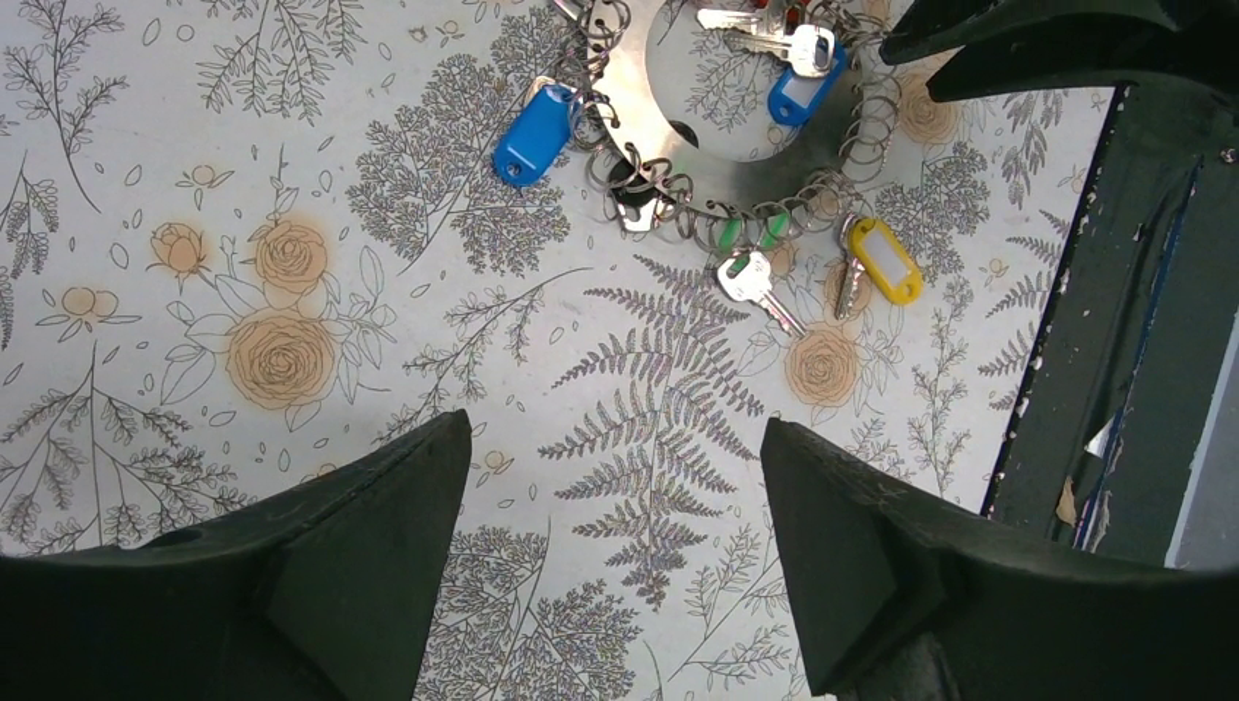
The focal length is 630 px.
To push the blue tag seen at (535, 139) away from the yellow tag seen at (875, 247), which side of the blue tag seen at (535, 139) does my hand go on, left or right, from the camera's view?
right

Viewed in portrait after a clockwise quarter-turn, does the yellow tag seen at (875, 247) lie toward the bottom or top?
bottom

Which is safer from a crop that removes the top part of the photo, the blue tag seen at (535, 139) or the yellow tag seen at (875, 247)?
the yellow tag

